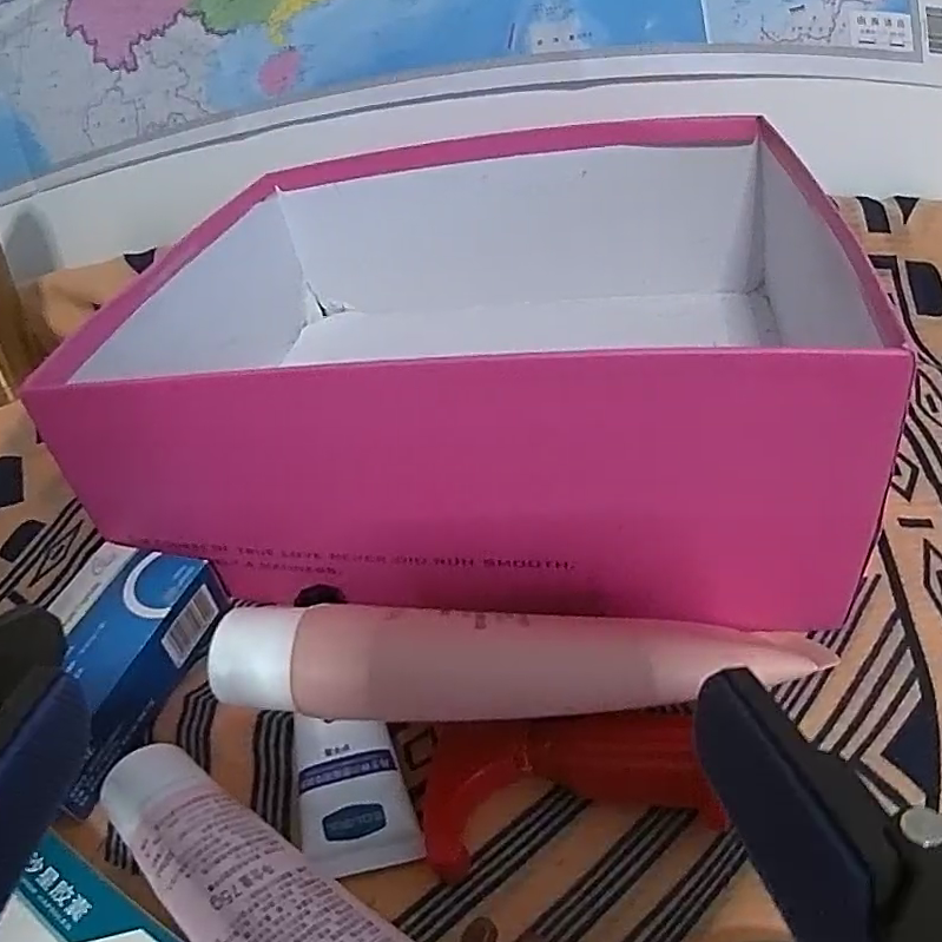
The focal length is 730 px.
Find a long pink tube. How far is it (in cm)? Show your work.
Location: (512, 666)
Edges: (519, 720), (524, 615)
Apparent size = √((524 - 519)² + (720 - 615)²) = 105 px
Physical size ≈ 2.8 cm
Depth = focal length · physical size / apparent size = 730 · 2.8 / 105 = 19.5 cm
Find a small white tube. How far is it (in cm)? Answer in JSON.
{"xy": [351, 791], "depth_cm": 19.4}
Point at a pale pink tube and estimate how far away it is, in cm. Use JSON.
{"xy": [297, 922], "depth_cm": 14.9}
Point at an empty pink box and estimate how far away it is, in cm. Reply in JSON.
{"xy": [476, 485], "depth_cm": 20.7}
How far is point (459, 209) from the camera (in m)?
0.396
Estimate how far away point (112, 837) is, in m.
0.203
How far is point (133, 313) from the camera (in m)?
0.312
